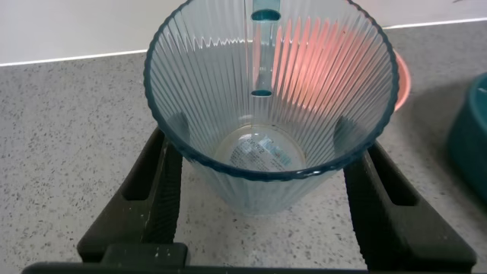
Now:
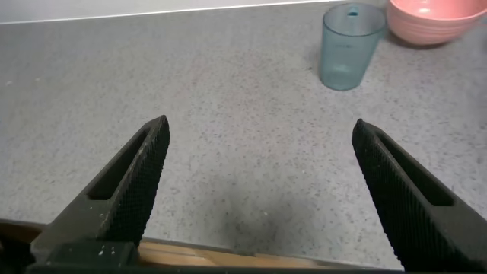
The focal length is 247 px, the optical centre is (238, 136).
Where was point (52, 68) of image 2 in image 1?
out of view
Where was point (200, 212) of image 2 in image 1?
out of view
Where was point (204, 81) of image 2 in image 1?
out of view
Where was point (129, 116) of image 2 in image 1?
out of view
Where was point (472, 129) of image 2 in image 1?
out of view
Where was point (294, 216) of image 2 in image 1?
out of view
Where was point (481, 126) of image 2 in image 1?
out of view
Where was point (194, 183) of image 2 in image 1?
out of view
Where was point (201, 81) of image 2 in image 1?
out of view
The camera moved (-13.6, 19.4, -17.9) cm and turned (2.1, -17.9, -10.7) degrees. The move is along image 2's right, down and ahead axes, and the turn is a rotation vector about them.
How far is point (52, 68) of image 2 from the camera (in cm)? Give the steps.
Same point in image 1: out of view, so can't triangulate
Depth by eye ~ 59.5 cm
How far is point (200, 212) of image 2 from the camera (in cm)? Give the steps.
Same point in image 1: out of view, so can't triangulate
Depth by eye ~ 32.9 cm
